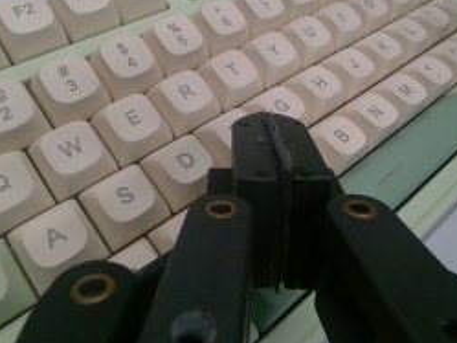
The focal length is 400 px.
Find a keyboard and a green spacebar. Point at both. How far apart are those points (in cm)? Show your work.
Keyboard: at (33, 140), depth ≈ 10.6 cm
Green spacebar: at (393, 171), depth ≈ 12.4 cm
Gap across the image ≈ 10.4 cm
Depth gap = 12.4 - 10.6 = 1.8 cm
Distance = sqrt(gap across the image^2 + depth gap^2) = sqrt(10.4^2 + 1.8^2) = 10.6 cm
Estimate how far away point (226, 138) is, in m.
0.12
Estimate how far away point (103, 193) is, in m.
0.10
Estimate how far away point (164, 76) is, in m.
0.13
